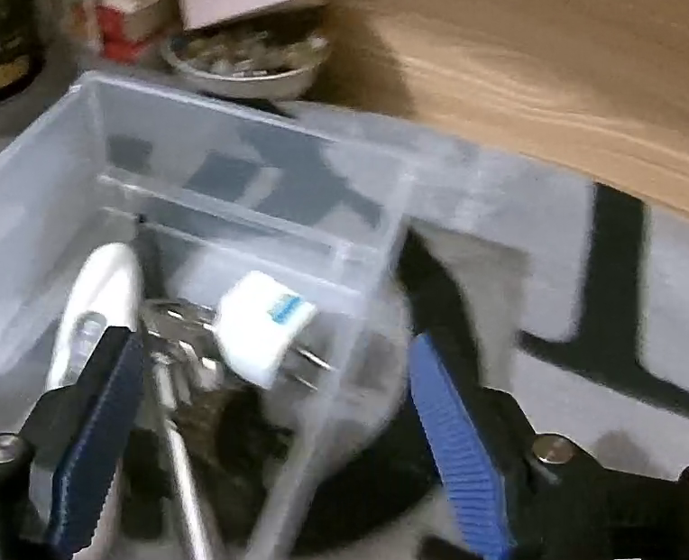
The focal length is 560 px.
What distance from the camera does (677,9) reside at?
27.3 cm

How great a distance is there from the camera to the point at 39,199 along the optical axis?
22.6cm

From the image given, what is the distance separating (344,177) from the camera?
0.235m

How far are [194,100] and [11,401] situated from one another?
15.5cm

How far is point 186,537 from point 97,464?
0.403ft

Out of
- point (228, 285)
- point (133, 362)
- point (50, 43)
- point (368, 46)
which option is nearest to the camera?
point (133, 362)

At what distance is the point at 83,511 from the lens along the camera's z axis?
2.84 inches

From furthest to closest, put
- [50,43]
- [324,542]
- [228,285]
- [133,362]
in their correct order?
[50,43], [228,285], [324,542], [133,362]

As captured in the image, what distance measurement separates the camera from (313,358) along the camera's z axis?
0.233m

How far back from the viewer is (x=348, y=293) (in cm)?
26.7

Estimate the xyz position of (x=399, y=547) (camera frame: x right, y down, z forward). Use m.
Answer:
(0.023, 0.102, 0.195)

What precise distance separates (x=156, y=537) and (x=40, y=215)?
0.152m

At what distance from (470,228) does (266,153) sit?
12.7 centimetres

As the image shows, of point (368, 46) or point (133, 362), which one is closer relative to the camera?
point (133, 362)

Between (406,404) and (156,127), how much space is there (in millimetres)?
169

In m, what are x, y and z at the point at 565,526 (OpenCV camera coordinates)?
(0.031, 0.034, 0.067)

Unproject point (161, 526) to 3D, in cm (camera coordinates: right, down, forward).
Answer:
(-6.4, 9.4, 18.5)

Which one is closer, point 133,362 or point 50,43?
point 133,362

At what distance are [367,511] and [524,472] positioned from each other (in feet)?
0.459

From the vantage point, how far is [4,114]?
284 mm

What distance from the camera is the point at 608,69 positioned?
0.320 metres

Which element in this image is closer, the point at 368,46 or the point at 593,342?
the point at 593,342

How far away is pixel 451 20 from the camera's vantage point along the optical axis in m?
0.338
